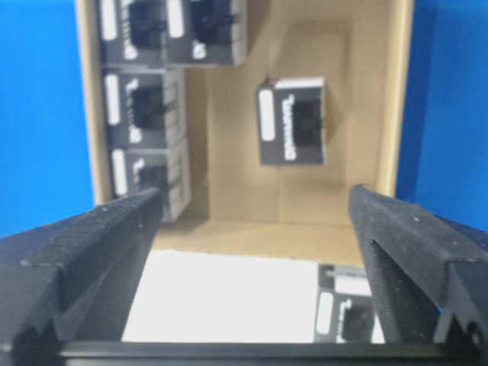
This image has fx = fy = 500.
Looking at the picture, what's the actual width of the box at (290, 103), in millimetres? Probably around 47 millimetres.
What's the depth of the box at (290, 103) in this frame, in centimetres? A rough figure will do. Approximately 36 centimetres.
